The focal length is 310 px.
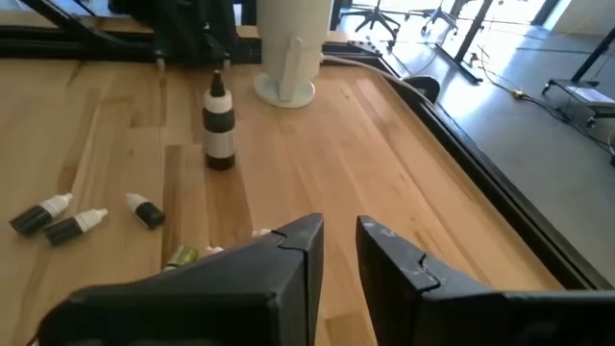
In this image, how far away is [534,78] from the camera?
2.987 metres

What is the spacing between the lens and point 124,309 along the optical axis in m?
0.035

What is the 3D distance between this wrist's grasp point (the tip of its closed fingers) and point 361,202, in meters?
0.278

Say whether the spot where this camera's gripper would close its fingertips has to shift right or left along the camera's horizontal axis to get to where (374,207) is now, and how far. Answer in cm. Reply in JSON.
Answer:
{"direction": "right", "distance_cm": 6.4}

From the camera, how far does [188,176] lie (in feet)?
1.197

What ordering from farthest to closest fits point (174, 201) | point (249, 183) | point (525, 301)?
point (249, 183), point (174, 201), point (525, 301)

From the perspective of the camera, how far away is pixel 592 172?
206.8cm

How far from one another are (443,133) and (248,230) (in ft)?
1.160

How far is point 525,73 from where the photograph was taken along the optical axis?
9.931ft

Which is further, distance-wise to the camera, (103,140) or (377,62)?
(377,62)

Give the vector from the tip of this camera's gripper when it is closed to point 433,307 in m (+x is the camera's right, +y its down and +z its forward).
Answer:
(0.010, 0.004, -0.057)

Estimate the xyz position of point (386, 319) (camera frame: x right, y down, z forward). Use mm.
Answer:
(18, 35, 76)

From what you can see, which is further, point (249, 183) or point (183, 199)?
point (249, 183)

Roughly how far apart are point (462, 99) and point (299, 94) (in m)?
2.405

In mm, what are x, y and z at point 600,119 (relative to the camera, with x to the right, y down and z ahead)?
(2302, -439, 2481)

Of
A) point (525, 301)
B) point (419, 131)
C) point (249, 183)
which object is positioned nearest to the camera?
point (525, 301)

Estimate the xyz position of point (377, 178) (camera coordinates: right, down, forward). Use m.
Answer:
(0.086, 0.005, 0.419)

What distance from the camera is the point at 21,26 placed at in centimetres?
48.7

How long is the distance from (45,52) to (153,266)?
0.430 meters

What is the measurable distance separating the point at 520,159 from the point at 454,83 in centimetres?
97.8

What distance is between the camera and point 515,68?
3.089m

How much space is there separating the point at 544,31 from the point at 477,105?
2.693 meters

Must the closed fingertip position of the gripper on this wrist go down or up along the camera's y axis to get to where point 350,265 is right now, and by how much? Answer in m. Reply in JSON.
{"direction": "down", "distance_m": 0.075}

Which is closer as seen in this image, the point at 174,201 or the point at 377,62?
the point at 174,201

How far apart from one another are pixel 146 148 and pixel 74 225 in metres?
0.131

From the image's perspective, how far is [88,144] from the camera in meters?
0.371

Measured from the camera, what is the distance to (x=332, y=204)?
0.373m
